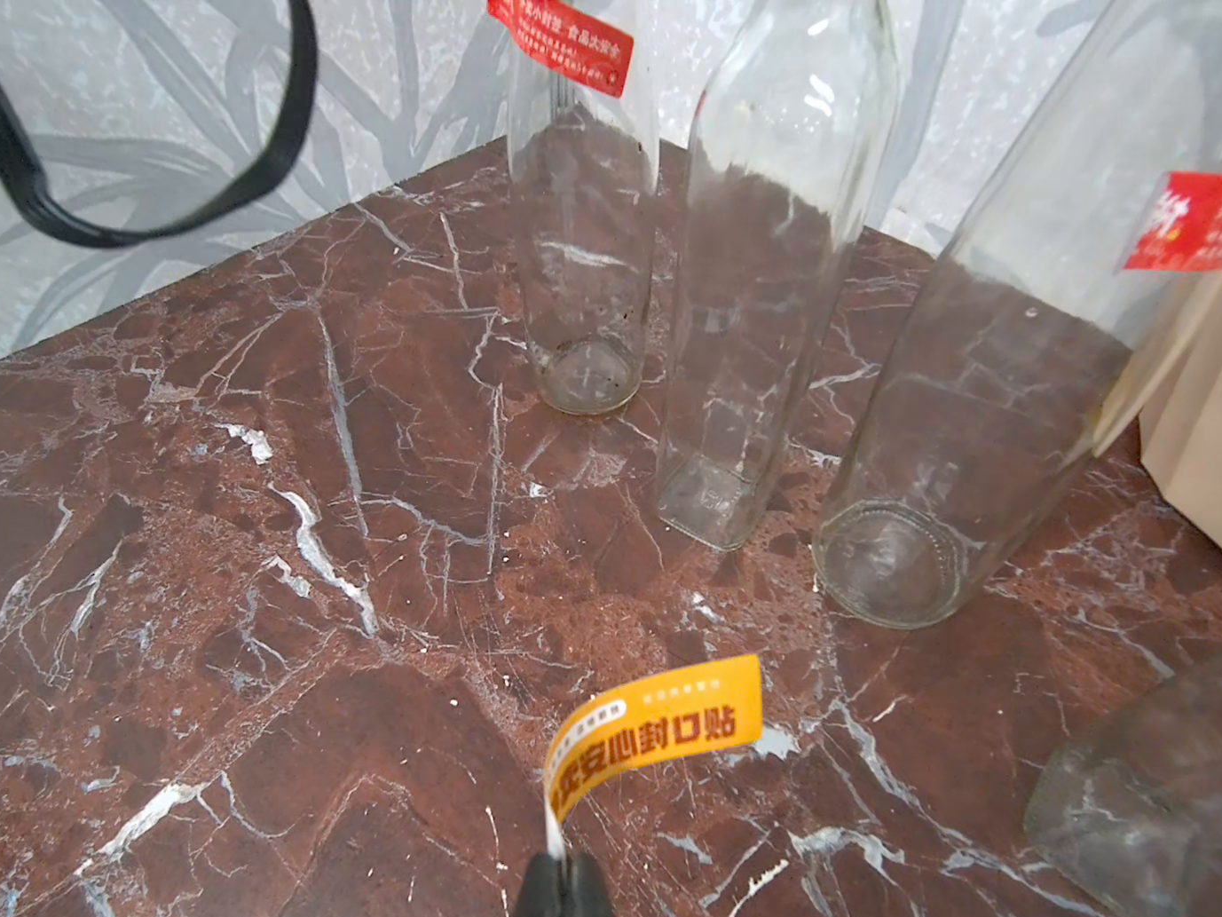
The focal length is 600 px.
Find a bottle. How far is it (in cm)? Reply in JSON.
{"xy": [800, 98], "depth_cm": 16.9}
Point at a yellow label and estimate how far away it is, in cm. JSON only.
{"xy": [621, 730], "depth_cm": 11.8}
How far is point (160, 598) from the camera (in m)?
0.320
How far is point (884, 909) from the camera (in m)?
0.223
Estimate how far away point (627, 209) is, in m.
0.289
